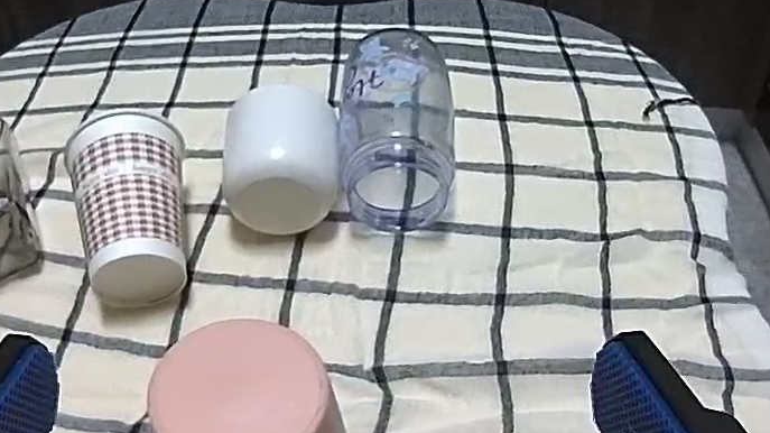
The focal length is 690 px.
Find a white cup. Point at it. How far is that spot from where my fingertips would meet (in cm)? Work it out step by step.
Where the fingertips would meet: at (330, 338), depth ≈ 12.9 cm
White cup: at (279, 164), depth ≈ 36.3 cm
Ahead = object depth - fingertip depth = 36.3 - 12.9 = 23.4 cm
Right of the fingertips ≈ -2.5 cm
Down from the fingertips ≈ -2.8 cm
Total distance = √(ahead² + right² + down²) = √(23.4² + (-2.5)² + (-2.8)²) = 23.7 cm
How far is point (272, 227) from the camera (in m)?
0.38
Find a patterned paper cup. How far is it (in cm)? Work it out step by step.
Location: (123, 159)
Opposite edges: (76, 209), (183, 206)
Size in the image = √((183 - 76)² + (209 - 206)²) = 107 px
True size ≈ 5.7 cm
Distance from the camera = focal length · true size / size in the image = 690 · 5.7 / 107 = 36.8 cm
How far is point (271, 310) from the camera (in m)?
0.35
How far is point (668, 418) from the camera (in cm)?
8.3
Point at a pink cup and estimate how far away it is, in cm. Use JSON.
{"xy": [248, 427], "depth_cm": 19.1}
